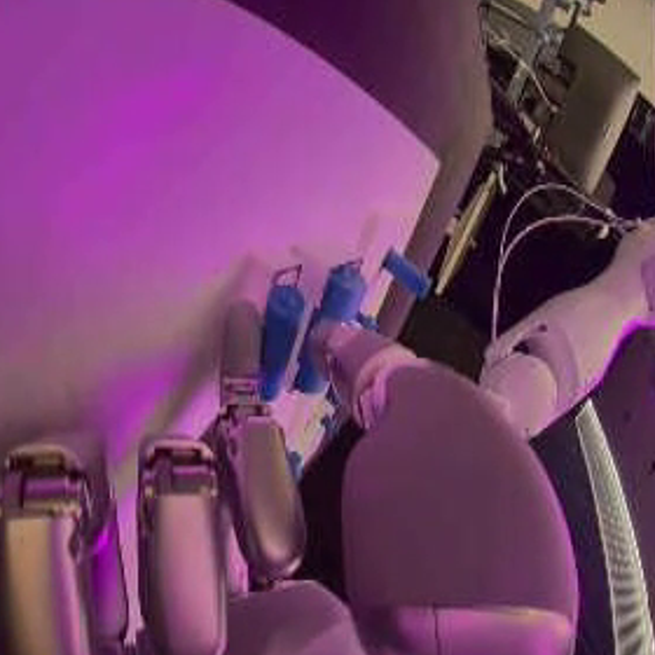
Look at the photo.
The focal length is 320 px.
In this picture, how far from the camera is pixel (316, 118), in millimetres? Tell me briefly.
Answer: The z-distance from the camera to pixel (316, 118) is 124 millimetres.
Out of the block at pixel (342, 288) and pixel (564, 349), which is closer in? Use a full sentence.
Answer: From the camera's viewpoint, the closer of the block at pixel (342, 288) and pixel (564, 349) is the block at pixel (342, 288).
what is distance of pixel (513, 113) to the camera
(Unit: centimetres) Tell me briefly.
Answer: Along the camera's viewing axis, pixel (513, 113) is 58.7 centimetres out.
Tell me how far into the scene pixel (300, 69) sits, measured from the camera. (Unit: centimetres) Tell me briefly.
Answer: Along the camera's viewing axis, pixel (300, 69) is 10.3 centimetres out.
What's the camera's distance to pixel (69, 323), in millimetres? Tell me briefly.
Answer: Along the camera's viewing axis, pixel (69, 323) is 66 millimetres out.
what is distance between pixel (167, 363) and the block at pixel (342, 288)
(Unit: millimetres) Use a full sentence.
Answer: The actual distance between pixel (167, 363) and the block at pixel (342, 288) is close to 86 millimetres.
